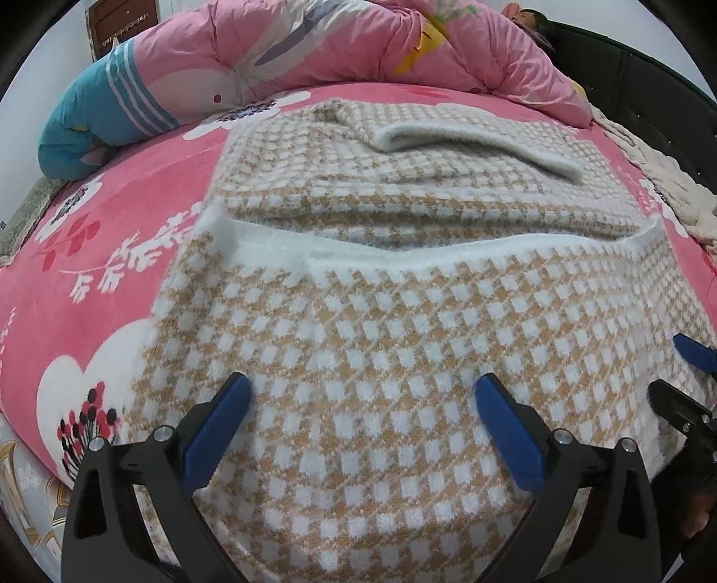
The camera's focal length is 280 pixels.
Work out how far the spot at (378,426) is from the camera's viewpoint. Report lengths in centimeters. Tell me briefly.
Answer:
The spot at (378,426) has a depth from the camera of 9.4 cm.
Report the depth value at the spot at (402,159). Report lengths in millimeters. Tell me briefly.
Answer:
The z-distance from the camera to the spot at (402,159) is 172 mm.
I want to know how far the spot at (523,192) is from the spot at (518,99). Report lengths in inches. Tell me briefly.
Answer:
The real-world distance between the spot at (523,192) and the spot at (518,99) is approximately 22.5 in.
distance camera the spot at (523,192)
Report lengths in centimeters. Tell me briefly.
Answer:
The spot at (523,192) sits 14.8 cm from the camera.
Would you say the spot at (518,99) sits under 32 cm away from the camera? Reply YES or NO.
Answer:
NO
